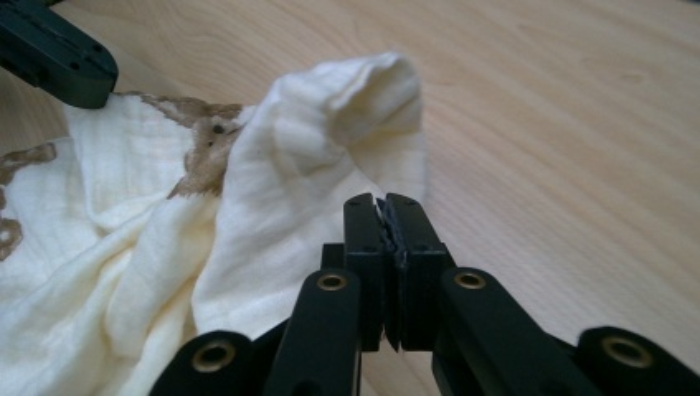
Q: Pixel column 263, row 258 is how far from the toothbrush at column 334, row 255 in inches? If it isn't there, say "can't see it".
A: can't see it
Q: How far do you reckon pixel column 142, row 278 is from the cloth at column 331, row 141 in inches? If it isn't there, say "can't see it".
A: about 2.8 inches
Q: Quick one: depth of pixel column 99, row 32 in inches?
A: about 9.0 inches
